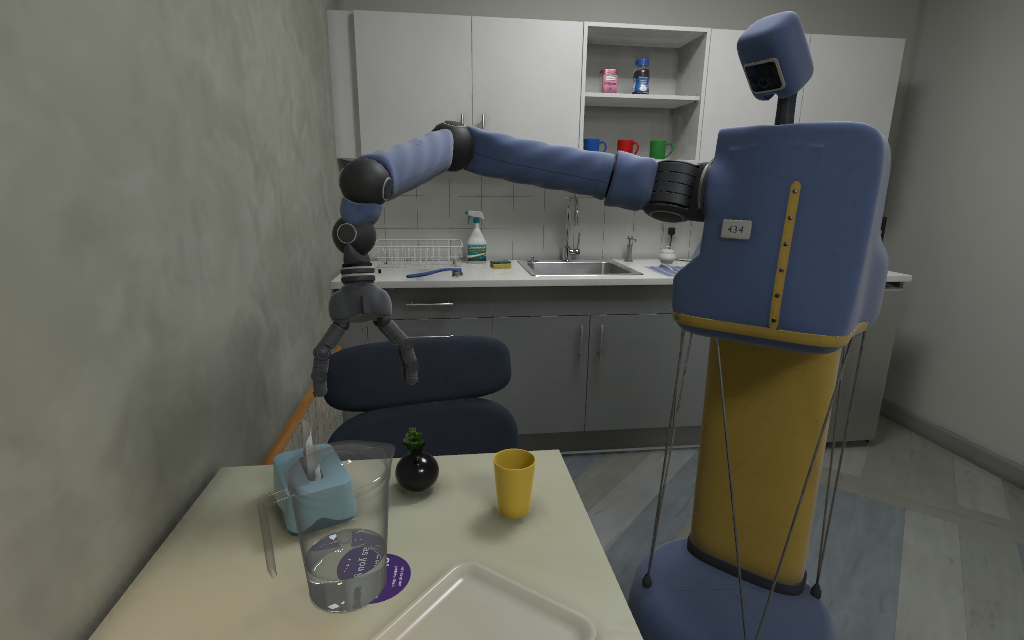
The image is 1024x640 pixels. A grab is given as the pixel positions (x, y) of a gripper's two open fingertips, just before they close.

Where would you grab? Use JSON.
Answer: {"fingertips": [[488, 482], [537, 485]]}

